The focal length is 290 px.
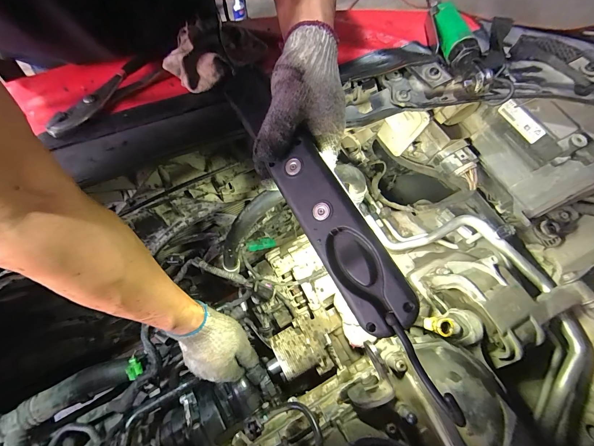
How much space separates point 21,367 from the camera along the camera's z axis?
0.50 m

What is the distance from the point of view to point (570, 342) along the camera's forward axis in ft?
1.28

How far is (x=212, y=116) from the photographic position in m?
0.34

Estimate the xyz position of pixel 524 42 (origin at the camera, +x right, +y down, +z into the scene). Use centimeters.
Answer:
(28.6, -22.7, 36.7)

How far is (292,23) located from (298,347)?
16.71 inches

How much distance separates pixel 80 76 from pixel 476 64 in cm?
49.0

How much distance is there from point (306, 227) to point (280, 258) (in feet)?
0.86

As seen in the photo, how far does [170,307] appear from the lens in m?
0.32

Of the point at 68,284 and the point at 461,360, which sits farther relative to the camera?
the point at 461,360

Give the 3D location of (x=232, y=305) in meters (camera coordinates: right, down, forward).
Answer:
(-0.119, 0.154, 0.528)

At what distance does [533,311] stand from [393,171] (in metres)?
0.56

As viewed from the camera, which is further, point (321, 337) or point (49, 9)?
point (321, 337)

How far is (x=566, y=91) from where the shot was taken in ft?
1.15

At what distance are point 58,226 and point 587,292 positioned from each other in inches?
23.46

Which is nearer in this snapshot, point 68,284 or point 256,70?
point 68,284

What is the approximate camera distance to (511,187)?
1.440 feet

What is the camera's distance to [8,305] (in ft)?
1.42

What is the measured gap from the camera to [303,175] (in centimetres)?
25.3

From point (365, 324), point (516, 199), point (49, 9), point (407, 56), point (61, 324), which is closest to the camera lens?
point (365, 324)

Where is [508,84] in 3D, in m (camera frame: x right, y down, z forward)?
(0.257, -0.168, 0.353)

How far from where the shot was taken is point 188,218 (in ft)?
1.46

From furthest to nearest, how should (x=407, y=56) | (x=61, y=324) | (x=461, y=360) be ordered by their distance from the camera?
1. (x=61, y=324)
2. (x=407, y=56)
3. (x=461, y=360)

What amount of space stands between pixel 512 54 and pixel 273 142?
1.194 ft
